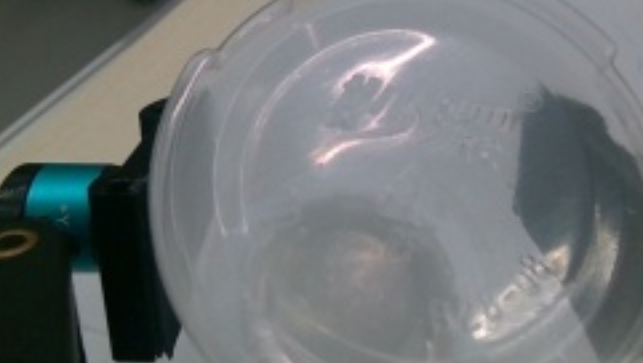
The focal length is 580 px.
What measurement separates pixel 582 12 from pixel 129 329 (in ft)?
1.199

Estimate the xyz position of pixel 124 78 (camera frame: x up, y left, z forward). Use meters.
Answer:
(0.070, 0.135, 0.389)

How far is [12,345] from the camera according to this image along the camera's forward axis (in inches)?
2.22

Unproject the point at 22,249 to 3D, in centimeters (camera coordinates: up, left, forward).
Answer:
(-0.8, 3.6, 6.9)

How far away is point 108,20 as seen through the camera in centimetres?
120.9

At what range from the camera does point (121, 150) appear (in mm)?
367

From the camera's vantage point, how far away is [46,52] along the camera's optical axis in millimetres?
1187

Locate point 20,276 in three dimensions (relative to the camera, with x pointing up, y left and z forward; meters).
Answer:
(-0.010, 0.034, 0.065)

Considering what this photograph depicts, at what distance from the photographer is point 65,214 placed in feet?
0.276

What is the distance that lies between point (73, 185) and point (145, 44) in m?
0.340

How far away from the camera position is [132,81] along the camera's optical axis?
38.8 cm

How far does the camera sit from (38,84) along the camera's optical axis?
1.160m

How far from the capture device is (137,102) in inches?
15.00

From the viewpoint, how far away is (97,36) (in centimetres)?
119.6
